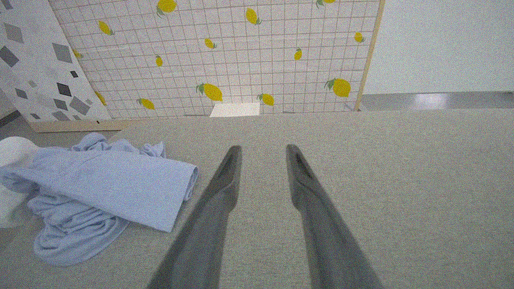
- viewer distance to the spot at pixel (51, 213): 7.8 in
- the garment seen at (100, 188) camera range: 8.1 in
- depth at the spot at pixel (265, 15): 29.0 in
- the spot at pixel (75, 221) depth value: 8.0 in
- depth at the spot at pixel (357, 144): 12.7 in
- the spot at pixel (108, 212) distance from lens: 8.0 in
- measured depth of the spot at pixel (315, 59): 32.8 in
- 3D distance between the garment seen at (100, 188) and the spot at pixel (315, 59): 33.3 in
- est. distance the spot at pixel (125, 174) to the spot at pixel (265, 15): 29.4 in
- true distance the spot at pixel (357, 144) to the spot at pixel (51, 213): 16.2 in
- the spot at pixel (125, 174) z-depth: 8.9 in
